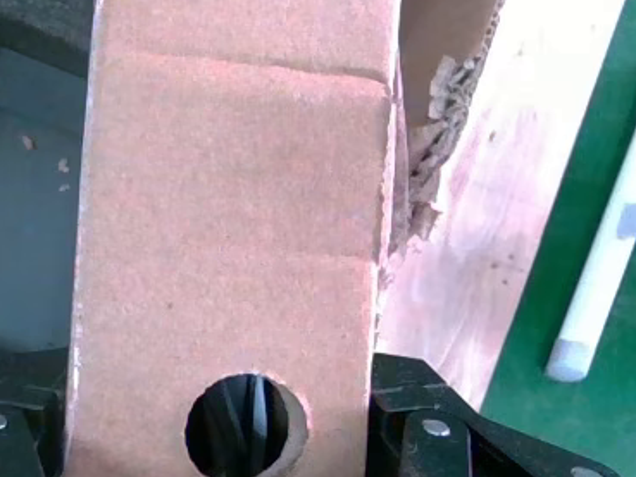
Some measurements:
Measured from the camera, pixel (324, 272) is 12.6 centimeters away.
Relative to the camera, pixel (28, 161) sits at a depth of 51.1 centimeters.
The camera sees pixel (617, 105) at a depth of 126.7 centimeters.
